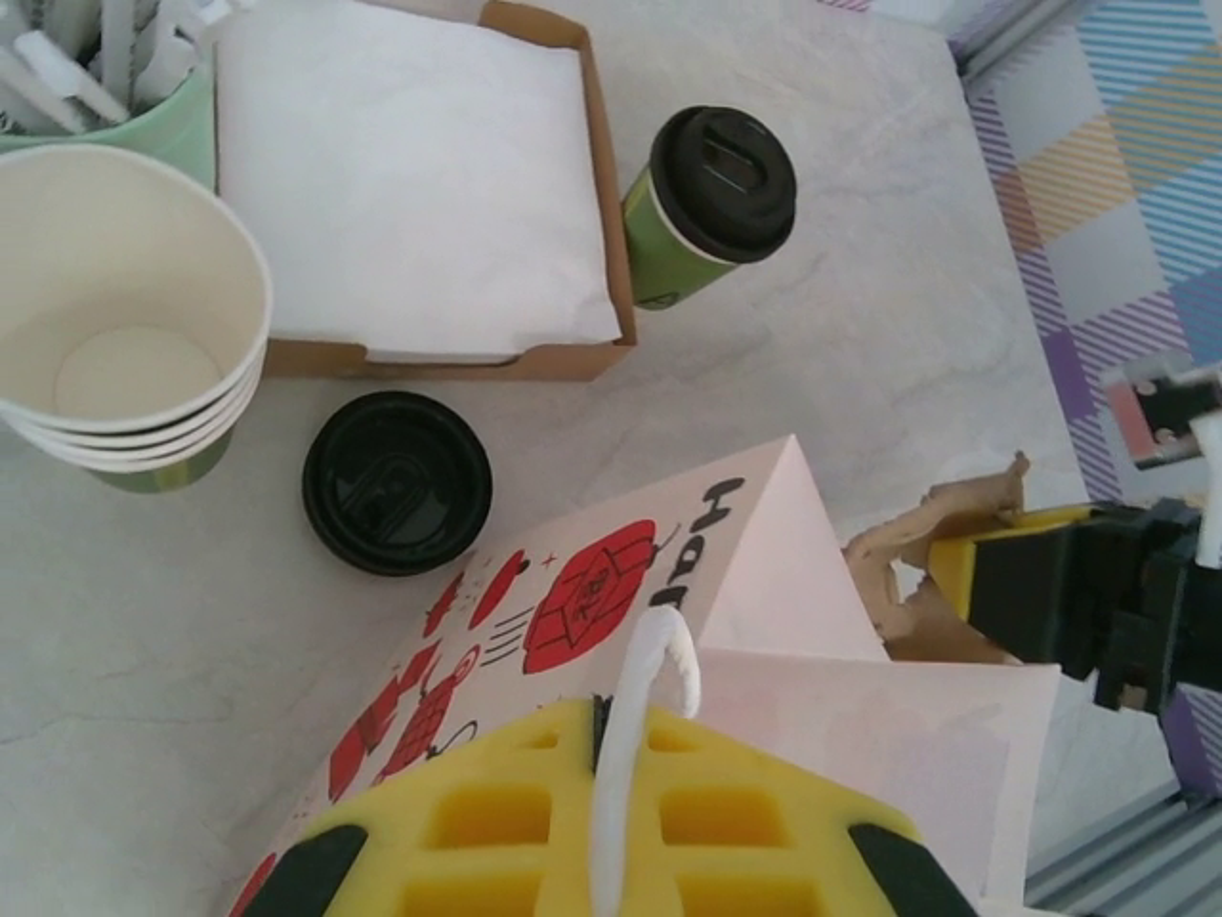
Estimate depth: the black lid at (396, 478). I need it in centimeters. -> 37.6 centimeters
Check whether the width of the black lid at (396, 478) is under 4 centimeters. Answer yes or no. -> no
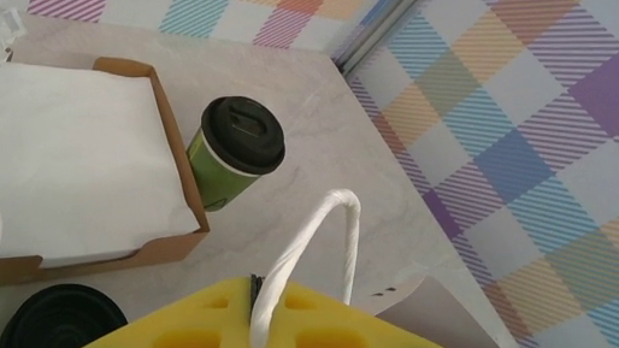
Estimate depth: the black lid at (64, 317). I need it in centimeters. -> 34.7 centimeters
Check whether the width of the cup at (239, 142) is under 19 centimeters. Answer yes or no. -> yes
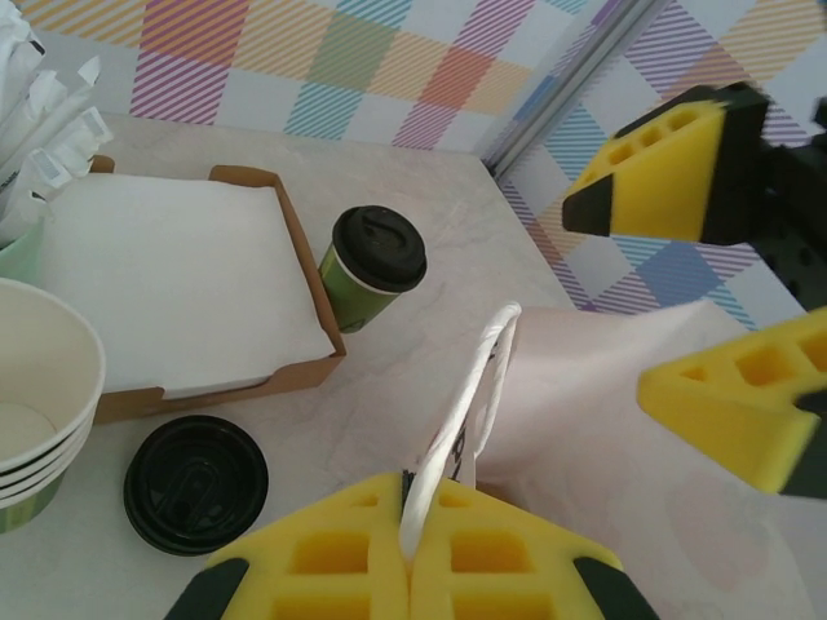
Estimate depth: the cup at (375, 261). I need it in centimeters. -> 41.1 centimeters
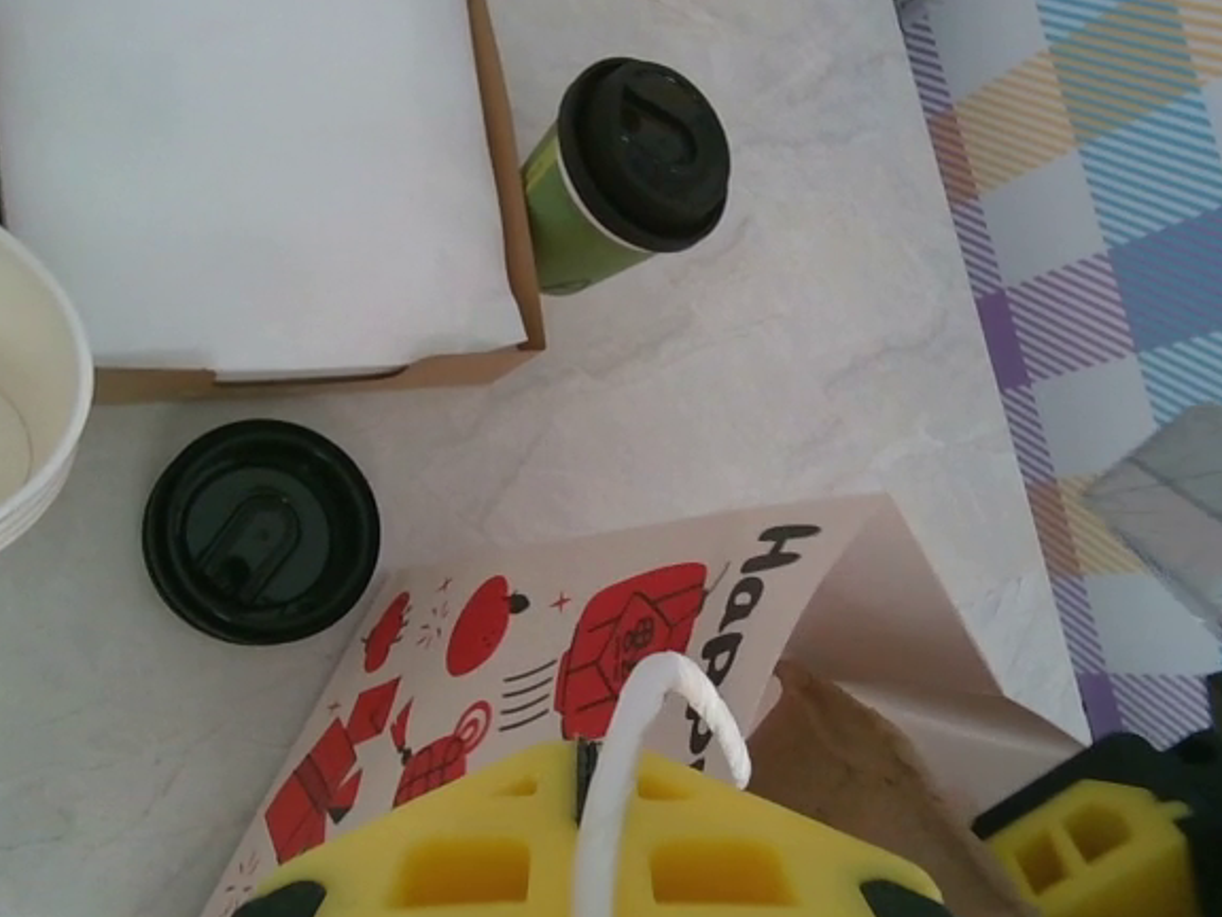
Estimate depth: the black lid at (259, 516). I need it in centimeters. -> 34.2 centimeters
